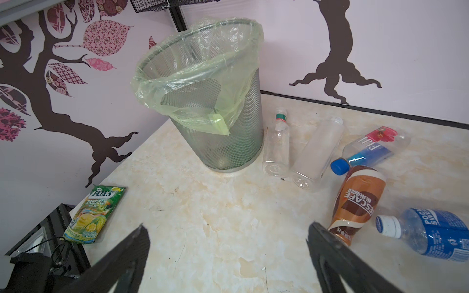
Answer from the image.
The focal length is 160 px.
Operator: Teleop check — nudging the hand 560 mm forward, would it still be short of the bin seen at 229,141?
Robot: Nope
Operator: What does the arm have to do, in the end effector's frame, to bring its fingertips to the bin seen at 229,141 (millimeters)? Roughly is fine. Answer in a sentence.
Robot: In the end effector's own frame, reaching the bin seen at 229,141 takes a move of 6 mm to the right, 84 mm down and 266 mm forward.
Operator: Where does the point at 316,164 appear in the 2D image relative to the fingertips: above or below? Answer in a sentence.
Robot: The point at 316,164 appears above the fingertips in the 2D image.
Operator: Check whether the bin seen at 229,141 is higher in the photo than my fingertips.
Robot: Yep.
